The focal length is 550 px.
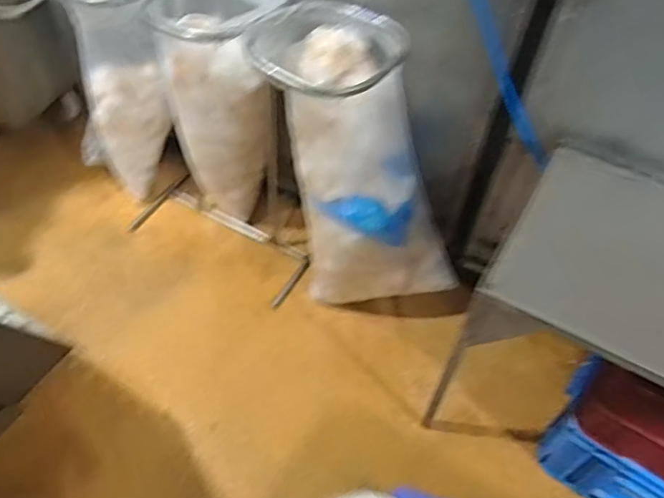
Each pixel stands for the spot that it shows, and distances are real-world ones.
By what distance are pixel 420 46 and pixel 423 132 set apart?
255 millimetres

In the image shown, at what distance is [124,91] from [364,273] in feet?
2.938

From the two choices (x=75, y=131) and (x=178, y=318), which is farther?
(x=75, y=131)

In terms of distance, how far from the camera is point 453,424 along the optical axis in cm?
144.7

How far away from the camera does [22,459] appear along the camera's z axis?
53.72 inches

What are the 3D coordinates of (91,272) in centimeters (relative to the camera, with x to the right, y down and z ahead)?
(-76.7, 7.6, 173.3)

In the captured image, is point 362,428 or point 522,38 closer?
point 522,38

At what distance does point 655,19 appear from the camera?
1380 mm

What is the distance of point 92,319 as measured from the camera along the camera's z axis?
1.632 metres

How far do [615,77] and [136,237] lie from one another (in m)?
1.574

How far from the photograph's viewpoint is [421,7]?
1.282 m

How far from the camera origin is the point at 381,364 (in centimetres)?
160.7

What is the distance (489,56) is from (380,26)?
266mm

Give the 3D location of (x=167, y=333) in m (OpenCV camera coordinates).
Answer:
(-0.502, 0.256, 1.674)

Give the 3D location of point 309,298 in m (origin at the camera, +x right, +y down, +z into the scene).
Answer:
(-0.069, 0.149, 1.688)

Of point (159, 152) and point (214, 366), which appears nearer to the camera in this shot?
point (214, 366)

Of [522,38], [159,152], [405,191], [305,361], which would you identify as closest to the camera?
[522,38]

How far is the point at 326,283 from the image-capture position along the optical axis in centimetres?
162.2

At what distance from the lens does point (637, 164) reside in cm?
123.9

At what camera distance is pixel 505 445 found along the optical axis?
1.444 m

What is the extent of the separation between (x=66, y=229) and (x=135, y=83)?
62.5 centimetres

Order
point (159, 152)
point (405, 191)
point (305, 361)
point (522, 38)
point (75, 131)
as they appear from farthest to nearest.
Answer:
point (75, 131), point (159, 152), point (305, 361), point (405, 191), point (522, 38)

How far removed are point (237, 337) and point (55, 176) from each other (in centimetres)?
99.7
